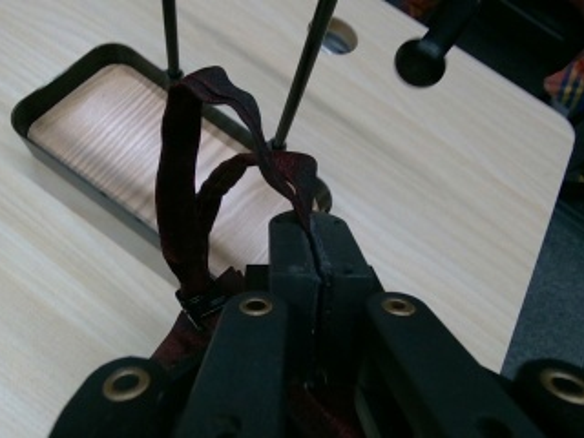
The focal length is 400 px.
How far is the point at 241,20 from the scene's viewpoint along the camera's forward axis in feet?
1.154

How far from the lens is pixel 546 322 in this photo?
104.4 cm

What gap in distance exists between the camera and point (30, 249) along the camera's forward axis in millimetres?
235

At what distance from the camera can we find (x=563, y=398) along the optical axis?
0.184ft

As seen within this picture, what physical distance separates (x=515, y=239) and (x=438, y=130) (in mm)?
111

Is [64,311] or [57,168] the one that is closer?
[64,311]

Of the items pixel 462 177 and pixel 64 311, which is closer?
pixel 64 311

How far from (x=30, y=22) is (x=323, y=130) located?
24.8 centimetres

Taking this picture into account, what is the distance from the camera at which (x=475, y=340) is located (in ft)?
0.942

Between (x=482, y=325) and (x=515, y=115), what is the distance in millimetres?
214

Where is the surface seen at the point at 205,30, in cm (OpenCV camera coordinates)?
(-7.5, -16.3, 33.8)

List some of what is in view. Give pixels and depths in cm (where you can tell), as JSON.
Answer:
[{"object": "wood-lined tray", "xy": [55, 90], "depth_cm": 25.9}, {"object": "dark strap", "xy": [185, 183]}]

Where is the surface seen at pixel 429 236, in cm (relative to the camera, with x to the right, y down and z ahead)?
(10.6, 1.3, 31.2)

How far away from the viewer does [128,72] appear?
290 mm

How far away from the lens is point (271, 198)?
11.09 inches

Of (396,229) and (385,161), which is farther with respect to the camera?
(385,161)

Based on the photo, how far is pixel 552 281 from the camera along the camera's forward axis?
109.8 centimetres

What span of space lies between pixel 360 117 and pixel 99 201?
21.7cm
